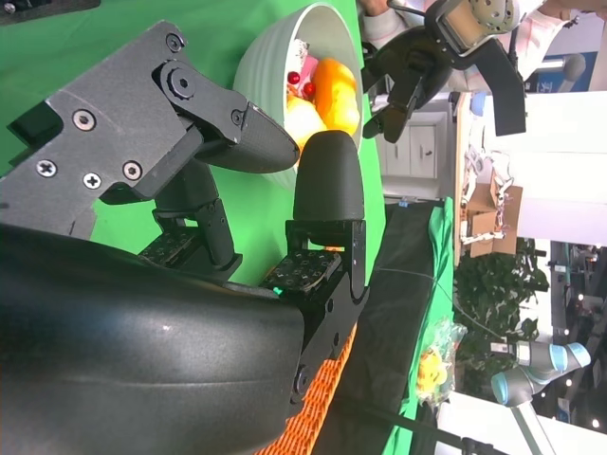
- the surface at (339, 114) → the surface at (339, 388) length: 31 in
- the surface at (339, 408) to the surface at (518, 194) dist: 77 in
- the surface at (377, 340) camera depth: 41 in
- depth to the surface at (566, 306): 179 in
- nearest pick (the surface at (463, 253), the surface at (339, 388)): the surface at (339, 388)
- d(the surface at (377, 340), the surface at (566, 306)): 184 in
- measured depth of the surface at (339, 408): 37 in
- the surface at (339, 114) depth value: 17 in
